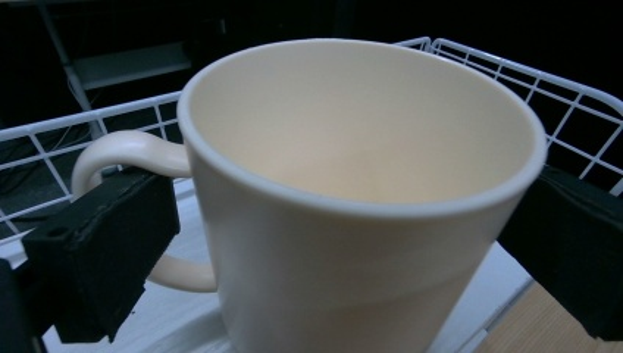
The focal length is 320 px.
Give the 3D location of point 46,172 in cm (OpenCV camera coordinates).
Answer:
(-122.4, -1.8, 145.8)

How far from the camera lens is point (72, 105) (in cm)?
171.7

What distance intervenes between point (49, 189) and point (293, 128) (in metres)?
1.70

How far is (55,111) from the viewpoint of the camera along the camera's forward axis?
1669 mm

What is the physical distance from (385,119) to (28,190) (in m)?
1.76

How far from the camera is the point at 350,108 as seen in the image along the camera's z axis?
0.13 meters

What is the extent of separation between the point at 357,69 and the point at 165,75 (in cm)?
203.5

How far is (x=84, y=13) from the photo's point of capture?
151.7 centimetres

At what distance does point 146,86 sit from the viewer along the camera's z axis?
185.9cm

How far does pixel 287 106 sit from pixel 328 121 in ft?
0.07

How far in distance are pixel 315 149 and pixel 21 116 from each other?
80.86 inches

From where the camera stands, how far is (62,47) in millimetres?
1367

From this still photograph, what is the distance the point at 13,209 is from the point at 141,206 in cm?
167.9

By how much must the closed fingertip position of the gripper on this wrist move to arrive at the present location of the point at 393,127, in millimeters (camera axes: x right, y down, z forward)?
(23, -22, 17)

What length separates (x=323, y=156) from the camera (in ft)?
0.47

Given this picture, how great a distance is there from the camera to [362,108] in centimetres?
13.1

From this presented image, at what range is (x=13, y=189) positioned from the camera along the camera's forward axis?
1.36 m

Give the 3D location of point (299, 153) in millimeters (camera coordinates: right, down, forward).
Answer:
(-6, -10, 138)

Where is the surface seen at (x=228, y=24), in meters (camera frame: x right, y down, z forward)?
(-0.446, -0.816, 1.699)
